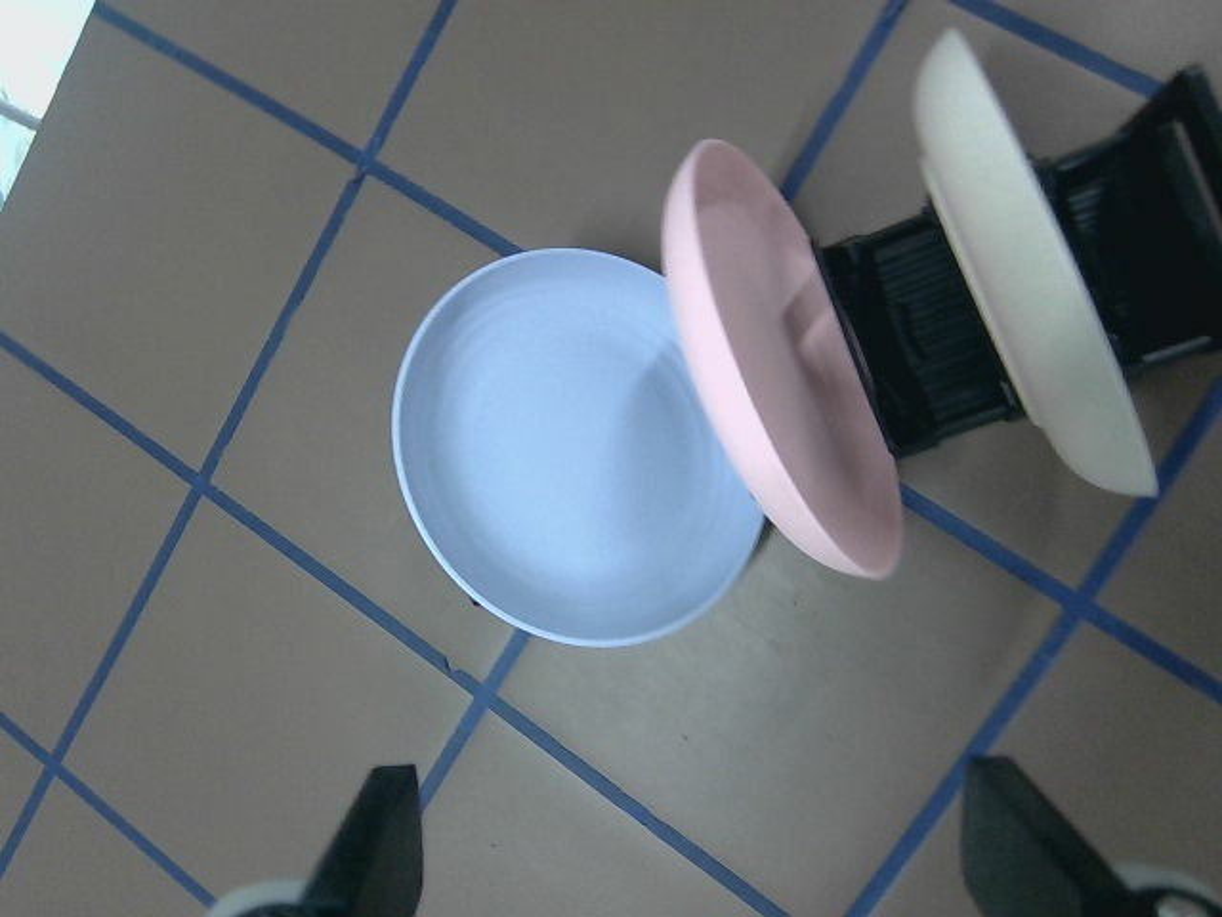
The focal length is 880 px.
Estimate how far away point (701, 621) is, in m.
0.497
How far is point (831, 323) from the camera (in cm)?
40.8
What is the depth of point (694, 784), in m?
0.503
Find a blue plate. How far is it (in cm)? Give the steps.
Location: (575, 491)
Opposite edges: (483, 269), (639, 641)
Size in the image = √((639 − 483)² + (641 − 269)²) = 403 px
Real size ≈ 20.2 cm
Depth = focal length × real size / size in the image = 880 × 20.2 / 403 = 44.1 cm
